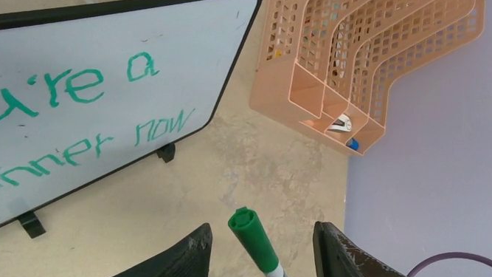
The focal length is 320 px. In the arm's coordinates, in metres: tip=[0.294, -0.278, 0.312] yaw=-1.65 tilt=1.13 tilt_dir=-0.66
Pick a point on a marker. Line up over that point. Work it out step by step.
Marker: pixel (245, 224)
Going straight down, the gripper lands at: (70, 202)
Gap right in the picture ≈ -0.023 m, after correcting for the viewing angle (in raw pixels, the point is right of the landing spot)
Gap up in the picture ≈ 0.005 m, after correcting for the viewing angle (in raw pixels, the point is below the landing spot)
Picture right, in the arm's axes = (cos(yaw), sin(yaw)) = (cos(-1.65), sin(-1.65)) = (-0.079, -0.997)
Picture up, in the arm's axes = (-sin(yaw), cos(yaw)) = (0.997, -0.079)
Move = gap right × picture right + gap up × picture up = -0.023 × (-0.079, -0.997) + 0.005 × (0.997, -0.079) = (0.007, 0.023) m
Goal = tip + move = (0.294, -0.278) + (0.007, 0.023) = (0.301, -0.255) m
Distance to move = √(0.007² + 0.023²) = 0.024 m
Lined up already (within 0.02 m)? 0.024 ≥ 0.02, so no
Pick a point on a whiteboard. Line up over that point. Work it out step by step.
Whiteboard: pixel (97, 87)
Going straight down, the gripper lands at: (70, 202)
Gap right in the picture ≈ -0.023 m, after correcting for the viewing angle (in raw pixels, the point is right of the landing spot)
Gap up in the picture ≈ 0.091 m
Picture right, in the arm's axes = (cos(yaw), sin(yaw)) = (cos(-1.65), sin(-1.65)) = (-0.079, -0.997)
Picture up, in the arm's axes = (-sin(yaw), cos(yaw)) = (0.997, -0.079)
Move = gap right × picture right + gap up × picture up = -0.023 × (-0.079, -0.997) + 0.091 × (0.997, -0.079) = (0.093, 0.016) m
Goal = tip + move = (0.294, -0.278) + (0.093, 0.016) = (0.387, -0.262) m
Distance to move = √(0.093² + 0.016²) = 0.094 m
Lined up already (within 0.02 m)? 0.094 ≥ 0.02, so no
